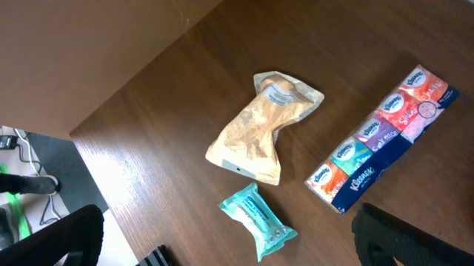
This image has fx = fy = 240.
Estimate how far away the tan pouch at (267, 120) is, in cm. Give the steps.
Real size ≈ 21.4 cm
Edges: (239, 173), (291, 77)
Apparent size = √((291 - 239)² + (173 - 77)²) = 109 px
Depth = focal length × real size / apparent size = 240 × 21.4 / 109 = 47.1 cm
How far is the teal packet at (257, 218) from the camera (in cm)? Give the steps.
Real size ≈ 11.3 cm
Edges: (238, 192), (279, 248)
Apparent size = √((279 - 238)² + (248 - 192)²) = 69 px
Depth = focal length × real size / apparent size = 240 × 11.3 / 69 = 39.3 cm
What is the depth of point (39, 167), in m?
1.568
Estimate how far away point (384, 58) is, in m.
0.458
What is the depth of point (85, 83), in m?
0.503
